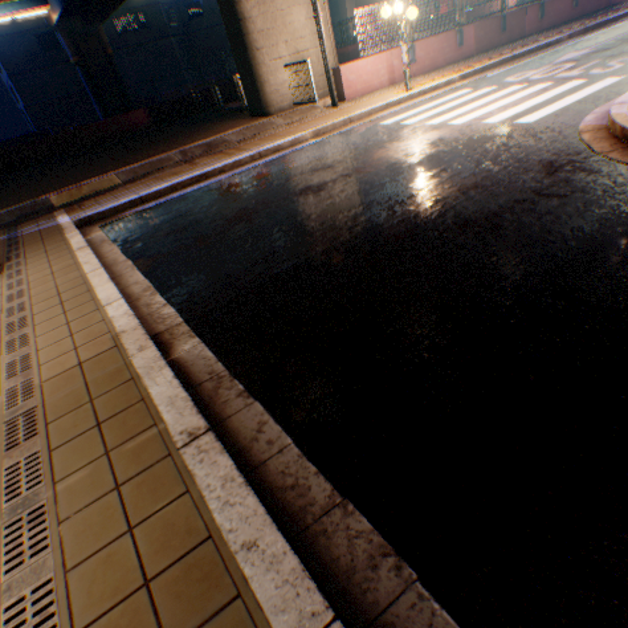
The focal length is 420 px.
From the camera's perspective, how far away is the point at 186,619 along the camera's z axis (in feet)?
5.77

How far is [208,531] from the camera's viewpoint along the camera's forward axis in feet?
6.82

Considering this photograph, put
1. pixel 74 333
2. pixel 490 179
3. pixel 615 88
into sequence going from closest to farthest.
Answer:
1. pixel 74 333
2. pixel 490 179
3. pixel 615 88

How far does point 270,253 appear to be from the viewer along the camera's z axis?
5.42m

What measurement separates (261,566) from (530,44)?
18.6 m

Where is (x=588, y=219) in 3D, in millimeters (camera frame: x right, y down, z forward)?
(2735, -937, 4207)

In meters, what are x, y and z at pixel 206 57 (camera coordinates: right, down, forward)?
(-12.94, -30.64, 51.95)

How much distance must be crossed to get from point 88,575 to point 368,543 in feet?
4.51

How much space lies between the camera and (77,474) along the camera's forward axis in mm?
2635

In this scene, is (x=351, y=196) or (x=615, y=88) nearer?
(x=351, y=196)

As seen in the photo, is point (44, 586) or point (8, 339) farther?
point (8, 339)

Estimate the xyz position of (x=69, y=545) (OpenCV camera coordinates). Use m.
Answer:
(-1.28, 1.22, 2.21)

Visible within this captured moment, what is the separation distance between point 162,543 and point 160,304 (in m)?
3.26

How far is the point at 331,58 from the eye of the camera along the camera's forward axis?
1447cm

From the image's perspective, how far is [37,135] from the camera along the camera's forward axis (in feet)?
118

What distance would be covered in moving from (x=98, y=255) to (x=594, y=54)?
534 inches

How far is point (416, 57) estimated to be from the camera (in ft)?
47.4

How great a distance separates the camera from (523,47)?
587 inches

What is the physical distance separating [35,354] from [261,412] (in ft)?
8.65

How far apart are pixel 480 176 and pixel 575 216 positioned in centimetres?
189

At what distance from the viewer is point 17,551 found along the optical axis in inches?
88.9

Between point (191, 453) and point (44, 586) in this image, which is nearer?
point (44, 586)

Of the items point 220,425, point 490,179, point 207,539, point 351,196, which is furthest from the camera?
point 351,196
